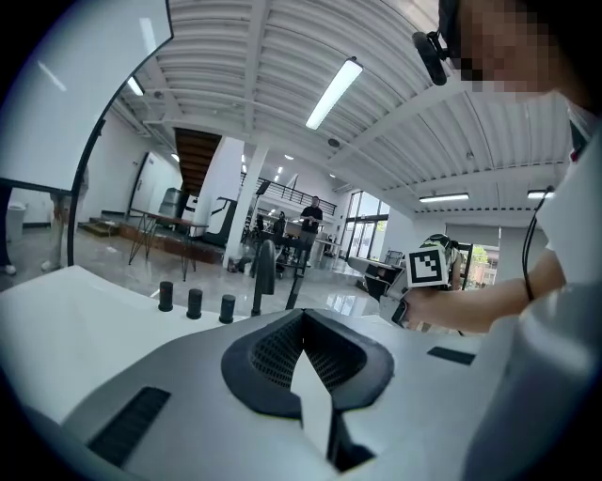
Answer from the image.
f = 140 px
Where along the depth axis is the spot at (200, 279), counting from the camera in feet? A rough figure will do. Format: JSON -> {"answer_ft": 6}
What is the depth value of the spot at (198, 123) in feet? A rough figure will do. Format: JSON -> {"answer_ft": 7}
The spot at (380, 173) is how far from the camera in feet? A rough figure will do. Format: JSON -> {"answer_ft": 10}
Work out how far the spot at (219, 128) is from the camera's viewpoint. (Unit: feet) A rough figure will do. Format: JSON -> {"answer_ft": 7}
At what distance from the camera does the spot at (196, 134) appear in feet? A rough figure will do. Format: JSON -> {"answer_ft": 8}
how far away is the spot at (245, 298) from the camera in this shot
(Unit: feet) A rough figure will do. Format: JSON -> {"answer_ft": 6}
